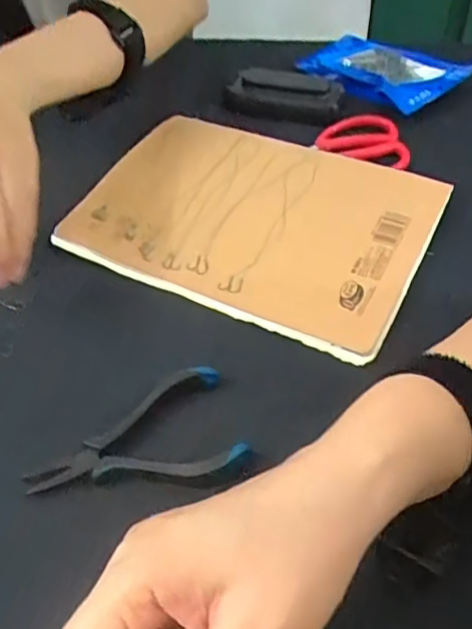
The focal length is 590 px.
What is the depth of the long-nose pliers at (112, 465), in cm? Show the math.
Opposite edges: (22, 477), (250, 458)
True span across the line of sight ≈ 12.9 cm
Apparent span = √((250 − 22)² + (477 − 458)²) = 229 px
Distance = focal length × true span / apparent span = 590 × 12.9 / 229 = 33.2 cm
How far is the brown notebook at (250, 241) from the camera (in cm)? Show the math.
Opposite edges: (104, 175), (407, 294)
True span across the line of sight ≈ 25.3 cm
Apparent span = √((407 − 104)² + (294 − 175)²) = 326 px
Distance = focal length × true span / apparent span = 590 × 25.3 / 326 = 45.8 cm
